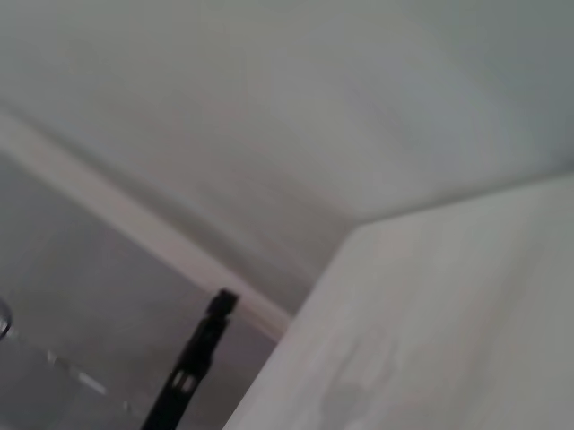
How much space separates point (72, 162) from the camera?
1417mm

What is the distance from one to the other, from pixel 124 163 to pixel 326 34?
0.805m

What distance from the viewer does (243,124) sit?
740mm

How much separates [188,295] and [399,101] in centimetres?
123.7

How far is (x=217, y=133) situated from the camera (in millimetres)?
812

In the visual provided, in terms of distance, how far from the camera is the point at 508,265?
0.440m

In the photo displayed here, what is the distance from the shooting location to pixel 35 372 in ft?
5.356

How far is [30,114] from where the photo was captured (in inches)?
48.86

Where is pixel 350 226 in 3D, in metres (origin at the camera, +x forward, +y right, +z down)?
(0.830, 0.088, 0.015)

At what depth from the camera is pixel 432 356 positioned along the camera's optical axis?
17.51 inches

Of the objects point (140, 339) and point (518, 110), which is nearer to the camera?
point (518, 110)

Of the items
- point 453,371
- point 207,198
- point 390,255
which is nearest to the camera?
point 453,371

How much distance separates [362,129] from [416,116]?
78 mm

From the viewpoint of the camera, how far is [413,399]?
431mm

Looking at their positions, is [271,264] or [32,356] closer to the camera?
[271,264]

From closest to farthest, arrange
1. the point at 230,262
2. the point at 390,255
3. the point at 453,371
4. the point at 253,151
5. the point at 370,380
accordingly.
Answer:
the point at 453,371 < the point at 370,380 < the point at 390,255 < the point at 253,151 < the point at 230,262

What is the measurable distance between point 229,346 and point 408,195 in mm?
1131

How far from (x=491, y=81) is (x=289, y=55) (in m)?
0.208

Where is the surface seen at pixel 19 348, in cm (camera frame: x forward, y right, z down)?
(160.9, -80.3, 39.0)

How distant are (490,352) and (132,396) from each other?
1.515m

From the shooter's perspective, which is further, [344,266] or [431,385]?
[344,266]

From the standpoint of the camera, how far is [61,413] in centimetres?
167.0

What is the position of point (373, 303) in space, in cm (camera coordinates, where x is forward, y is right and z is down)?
(58.4, 8.6, 9.4)
